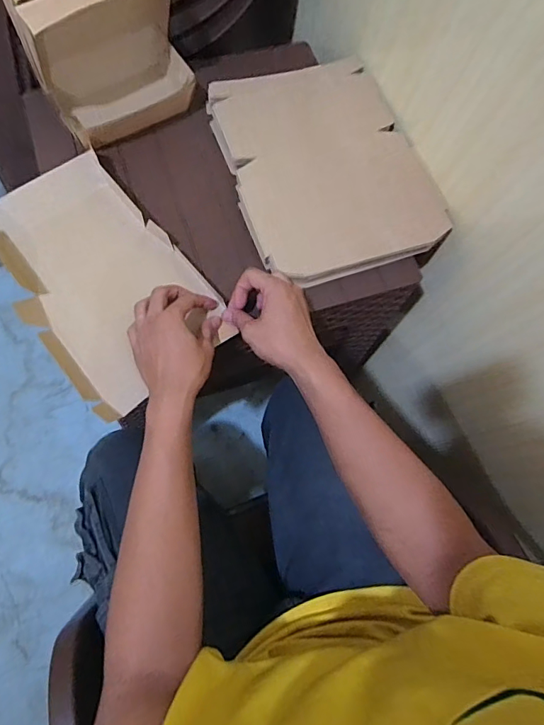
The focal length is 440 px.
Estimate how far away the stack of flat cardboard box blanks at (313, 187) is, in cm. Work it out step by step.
Edges: (295, 71), (364, 270)
True size ≈ 29.0 cm
Size in the image = √((364 - 295)² + (270 - 71)²) = 211 px
Distance = focal length · true size / size in the image = 440 · 29.0 / 211 = 60.5 cm
